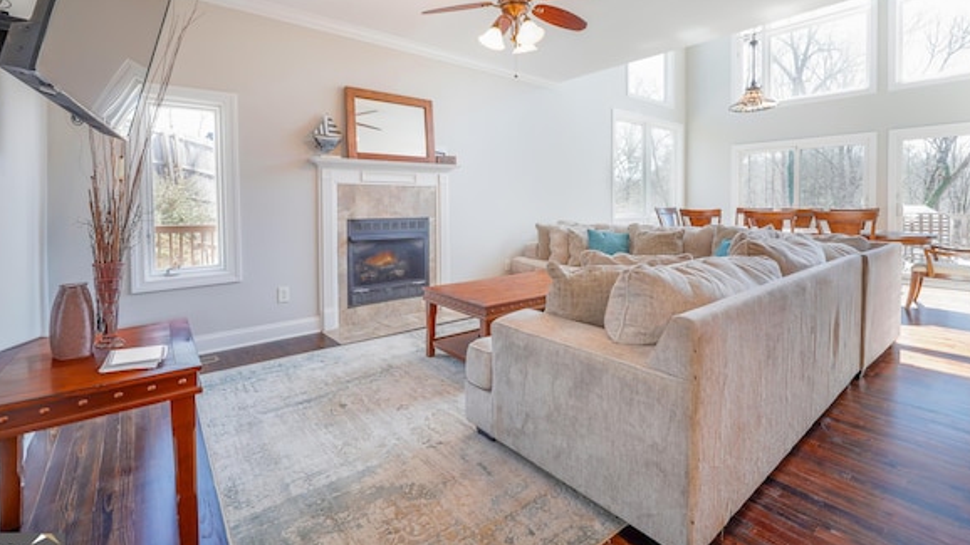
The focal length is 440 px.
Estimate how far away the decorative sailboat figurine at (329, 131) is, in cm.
367.4
